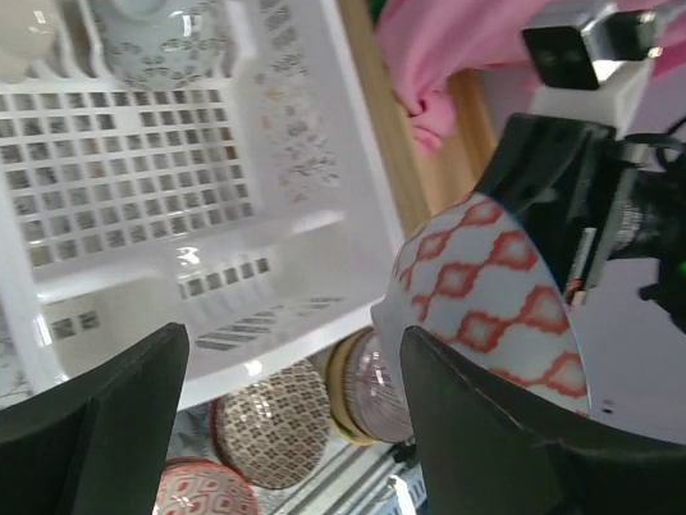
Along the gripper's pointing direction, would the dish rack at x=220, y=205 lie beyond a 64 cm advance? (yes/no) no
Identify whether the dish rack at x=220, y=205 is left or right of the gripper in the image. left
